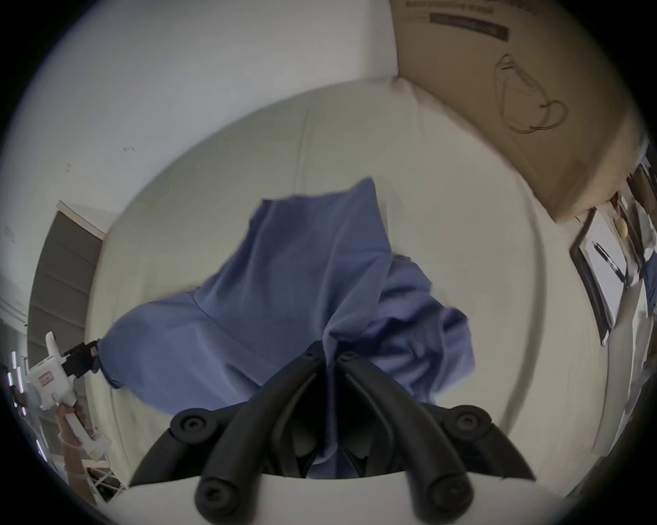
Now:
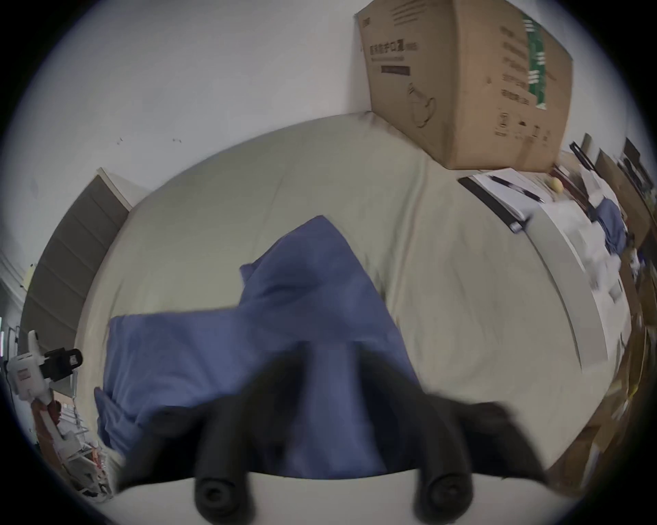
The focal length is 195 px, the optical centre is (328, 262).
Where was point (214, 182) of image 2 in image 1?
[174, 221]
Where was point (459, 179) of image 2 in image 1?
[570, 250]
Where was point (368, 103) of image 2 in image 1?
[393, 64]
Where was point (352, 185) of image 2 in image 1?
[446, 286]
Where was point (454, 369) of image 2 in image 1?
out of view
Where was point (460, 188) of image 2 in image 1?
[574, 274]
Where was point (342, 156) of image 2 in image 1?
[400, 179]
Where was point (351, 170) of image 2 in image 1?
[432, 230]
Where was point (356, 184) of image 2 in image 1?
[453, 283]
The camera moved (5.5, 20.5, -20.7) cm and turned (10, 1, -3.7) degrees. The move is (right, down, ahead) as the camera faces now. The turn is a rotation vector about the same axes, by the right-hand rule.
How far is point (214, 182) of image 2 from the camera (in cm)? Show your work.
Match in image 1: (174, 221)
Lens distortion: too large to triangulate
Estimated depth ≈ 51.3 cm
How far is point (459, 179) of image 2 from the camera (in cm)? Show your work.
Match in image 1: (570, 250)
Lens distortion: too large to triangulate
Estimated depth ≈ 32.7 cm
